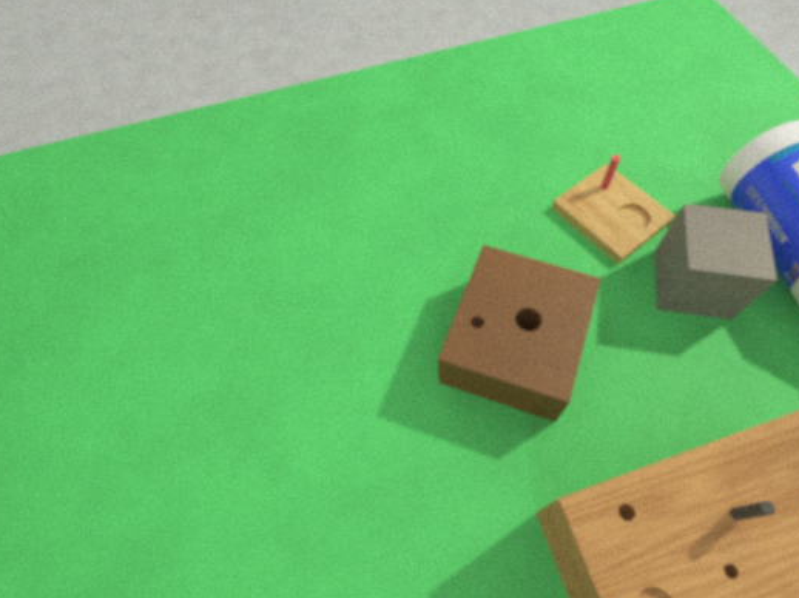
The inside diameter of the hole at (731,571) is 0.2 inches.
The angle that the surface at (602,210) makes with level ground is 0 degrees.
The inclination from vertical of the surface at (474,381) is 0 degrees.
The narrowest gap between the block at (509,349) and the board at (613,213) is 1.6 inches.
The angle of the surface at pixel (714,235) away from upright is 90 degrees.
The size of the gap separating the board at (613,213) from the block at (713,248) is 0.3 inches.
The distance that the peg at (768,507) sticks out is 0.8 inches.
